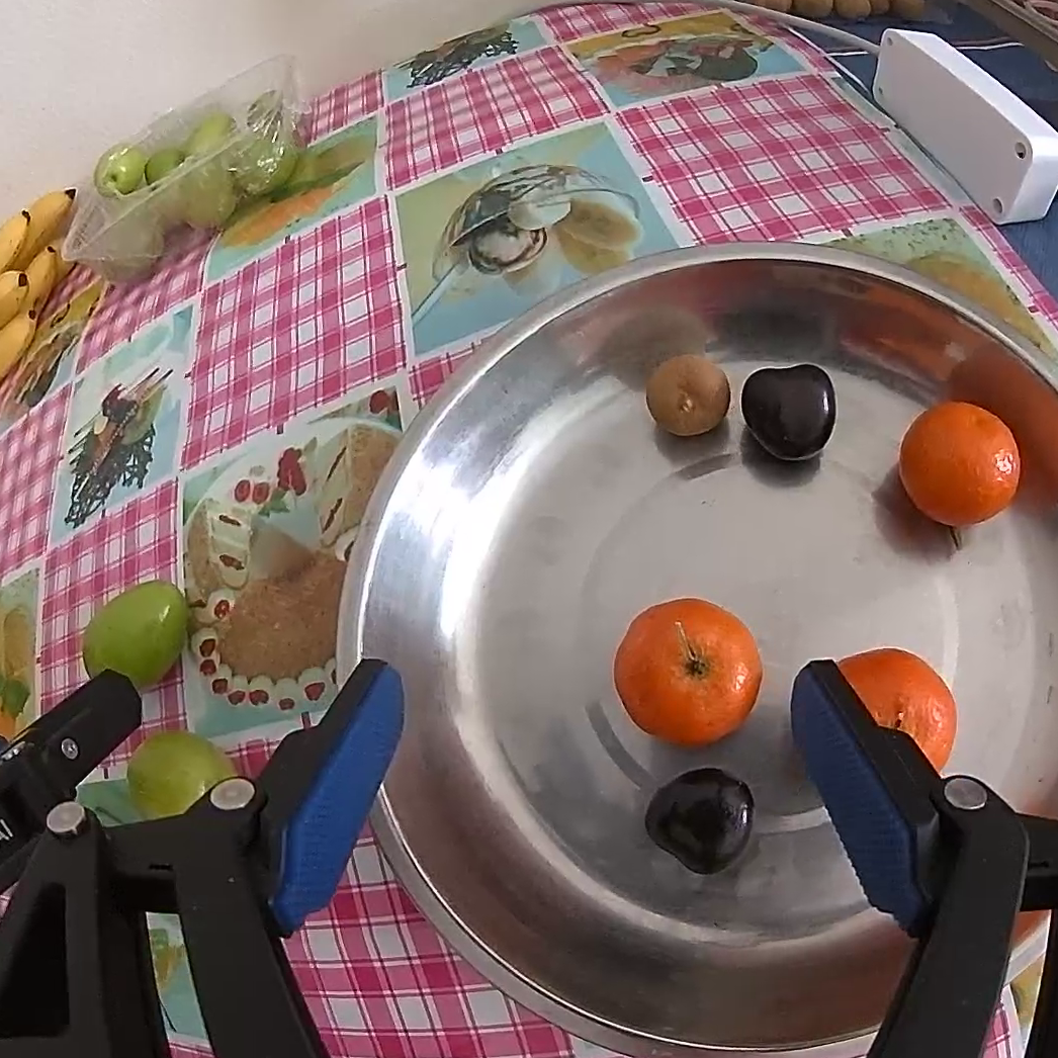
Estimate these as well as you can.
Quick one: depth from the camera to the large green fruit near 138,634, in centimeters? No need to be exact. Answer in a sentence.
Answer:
Along the camera's viewing axis, the large green fruit near 138,634 is 18 centimeters out.
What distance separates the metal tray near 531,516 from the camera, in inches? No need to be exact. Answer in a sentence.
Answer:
From the lens, the metal tray near 531,516 is about 8 inches away.
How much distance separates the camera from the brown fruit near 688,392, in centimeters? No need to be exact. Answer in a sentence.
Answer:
The estimated depth of the brown fruit near 688,392 from the camera is 18 centimeters.
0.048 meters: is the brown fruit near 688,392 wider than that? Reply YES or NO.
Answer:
NO
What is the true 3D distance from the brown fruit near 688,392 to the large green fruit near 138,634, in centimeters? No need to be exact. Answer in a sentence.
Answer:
The brown fruit near 688,392 and the large green fruit near 138,634 are 21 centimeters apart.
